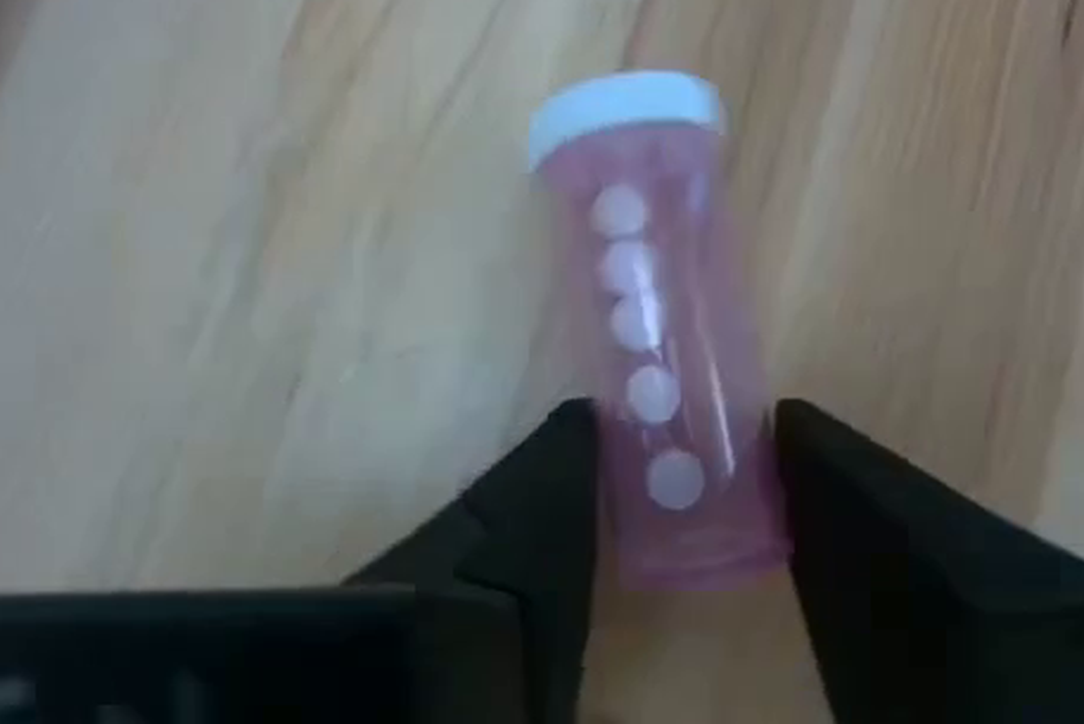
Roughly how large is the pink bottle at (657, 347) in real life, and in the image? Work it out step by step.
True size ≈ 6.6 cm
Edge pixels: (616, 75), (694, 589)
Size in the image = √((694 - 616)² + (589 - 75)²) = 520 px
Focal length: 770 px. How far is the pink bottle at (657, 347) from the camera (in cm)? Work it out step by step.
Depth = focal length × true size / size in the image = 770 × 6.6 / 520 = 9.8 cm
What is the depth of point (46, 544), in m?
0.111
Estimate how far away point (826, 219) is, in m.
0.116
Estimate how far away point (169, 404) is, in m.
0.114
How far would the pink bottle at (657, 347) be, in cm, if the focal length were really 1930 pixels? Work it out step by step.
Depth = focal length × true size / size in the image = 1930 × 6.6 / 520 = 24.5 cm
